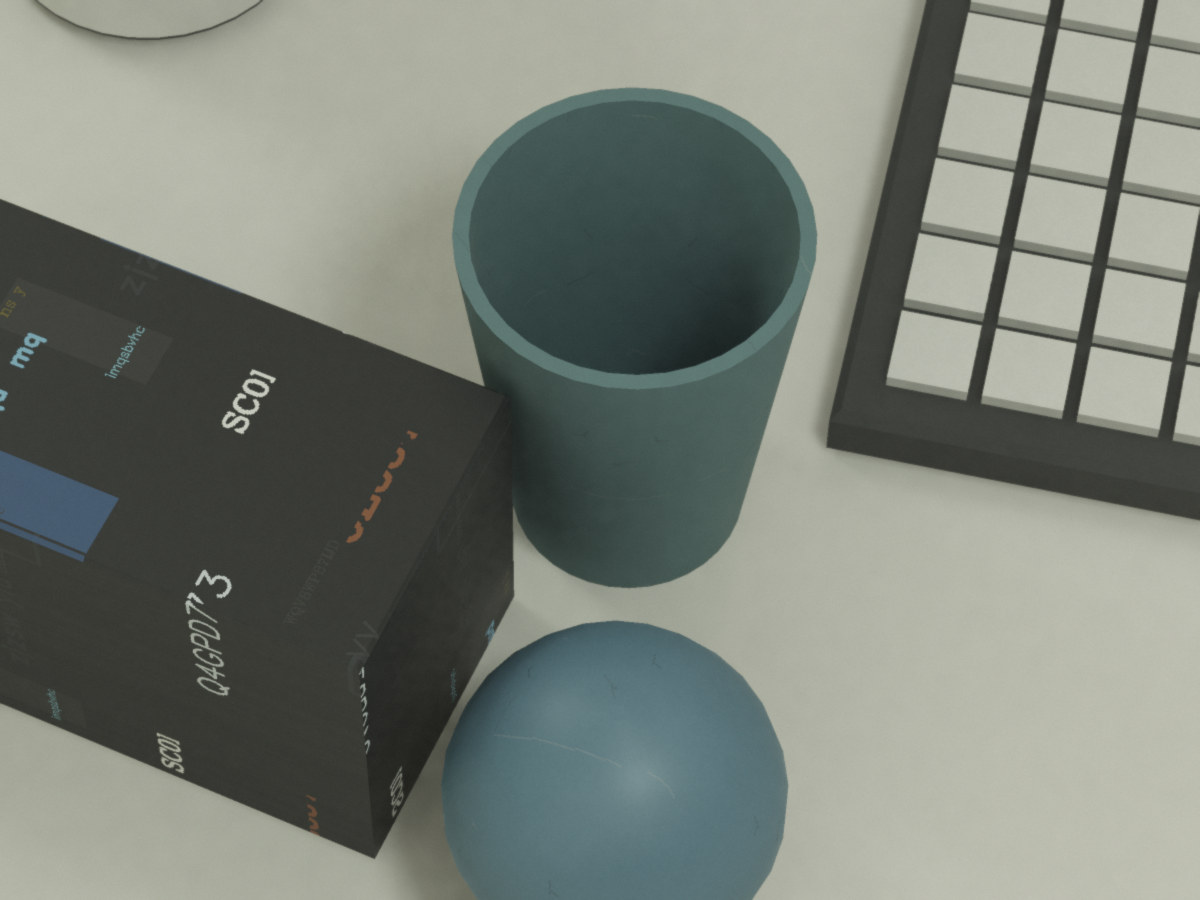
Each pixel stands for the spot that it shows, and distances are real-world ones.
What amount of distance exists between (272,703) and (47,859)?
2.62 inches

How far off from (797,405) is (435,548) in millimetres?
123

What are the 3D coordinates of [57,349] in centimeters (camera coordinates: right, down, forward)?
(-9.8, -1.8, 75.0)

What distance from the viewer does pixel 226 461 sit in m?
0.738

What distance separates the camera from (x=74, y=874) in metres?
0.778

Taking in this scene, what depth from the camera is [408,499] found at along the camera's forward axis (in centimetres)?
73.4

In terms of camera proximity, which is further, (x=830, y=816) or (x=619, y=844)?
(x=830, y=816)

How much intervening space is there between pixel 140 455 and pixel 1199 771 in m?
0.211

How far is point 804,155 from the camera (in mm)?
865

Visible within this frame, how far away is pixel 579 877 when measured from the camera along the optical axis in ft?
2.375

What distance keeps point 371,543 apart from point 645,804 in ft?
0.218

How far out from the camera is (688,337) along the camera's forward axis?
81.2cm

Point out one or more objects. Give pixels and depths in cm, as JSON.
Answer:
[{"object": "ball", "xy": [614, 773], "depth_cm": 72.2}]

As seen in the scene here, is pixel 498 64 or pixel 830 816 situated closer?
pixel 830 816

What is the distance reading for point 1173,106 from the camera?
85.2 centimetres

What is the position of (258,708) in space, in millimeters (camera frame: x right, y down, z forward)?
(-61, 46, 746)

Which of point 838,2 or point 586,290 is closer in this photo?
point 586,290

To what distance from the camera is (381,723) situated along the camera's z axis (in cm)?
74.5
